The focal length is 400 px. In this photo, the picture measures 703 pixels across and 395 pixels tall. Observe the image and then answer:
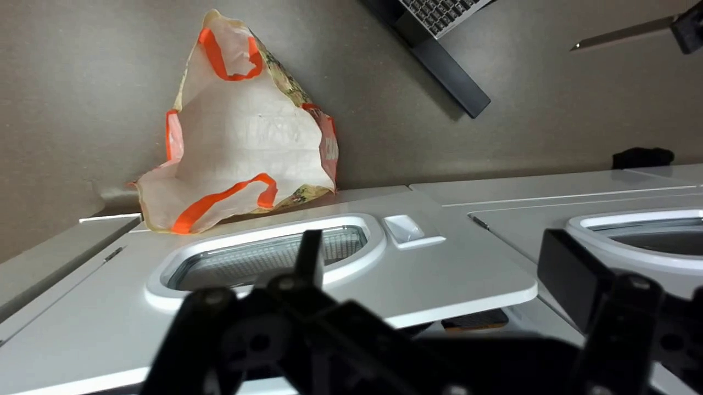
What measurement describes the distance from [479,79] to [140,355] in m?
1.114

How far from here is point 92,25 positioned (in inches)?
41.36

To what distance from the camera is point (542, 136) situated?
1.271m

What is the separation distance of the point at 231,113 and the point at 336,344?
1102mm

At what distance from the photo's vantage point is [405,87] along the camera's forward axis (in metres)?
1.179

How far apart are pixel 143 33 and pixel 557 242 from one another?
3.955ft

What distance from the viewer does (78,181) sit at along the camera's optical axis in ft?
3.732

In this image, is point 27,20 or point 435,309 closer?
point 435,309

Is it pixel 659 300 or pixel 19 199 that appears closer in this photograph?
pixel 659 300

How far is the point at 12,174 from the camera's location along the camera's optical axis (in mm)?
1116

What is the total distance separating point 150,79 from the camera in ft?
3.590

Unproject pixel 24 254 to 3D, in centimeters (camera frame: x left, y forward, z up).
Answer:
(64.7, 79.0, -10.9)

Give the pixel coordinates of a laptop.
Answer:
(442,13)

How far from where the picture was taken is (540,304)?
1.633 ft

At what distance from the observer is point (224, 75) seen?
0.954 meters

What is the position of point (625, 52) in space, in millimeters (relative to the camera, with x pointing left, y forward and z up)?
(-821, 1225, 444)

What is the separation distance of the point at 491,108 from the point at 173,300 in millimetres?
1054

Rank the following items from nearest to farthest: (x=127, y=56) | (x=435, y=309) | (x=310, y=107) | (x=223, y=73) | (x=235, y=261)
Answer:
(x=435, y=309) → (x=235, y=261) → (x=310, y=107) → (x=223, y=73) → (x=127, y=56)
